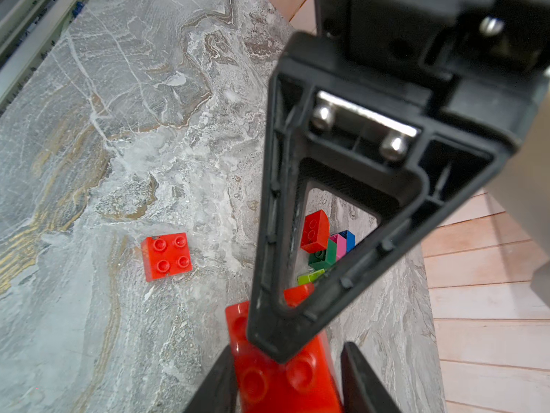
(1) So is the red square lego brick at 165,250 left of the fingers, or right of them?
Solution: Left.
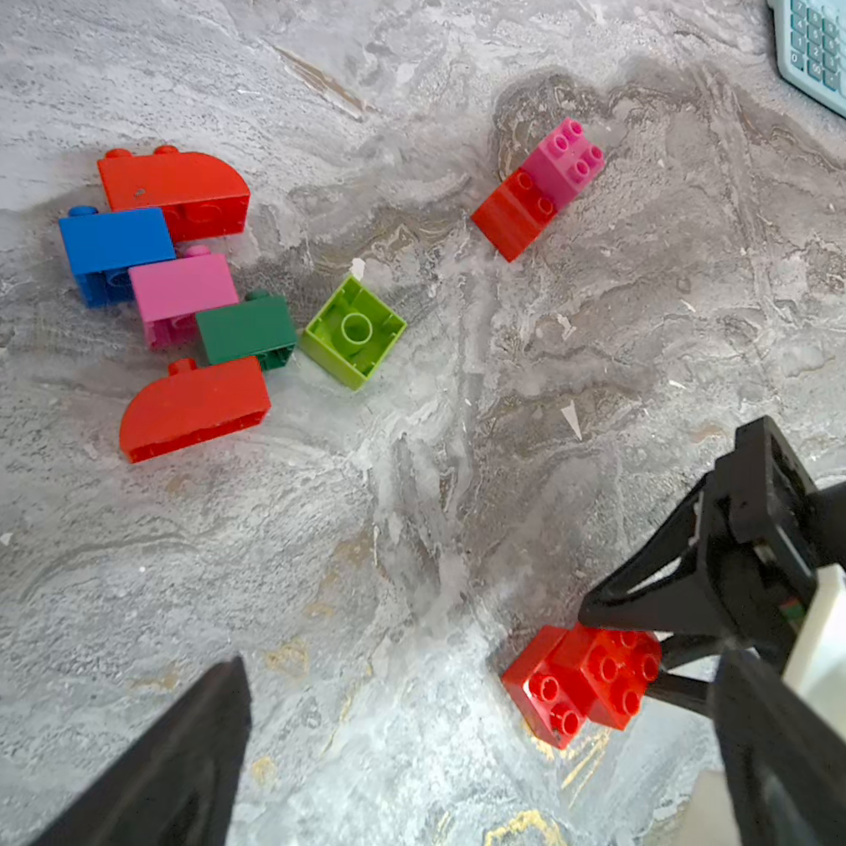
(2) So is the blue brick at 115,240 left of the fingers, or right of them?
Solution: Left.
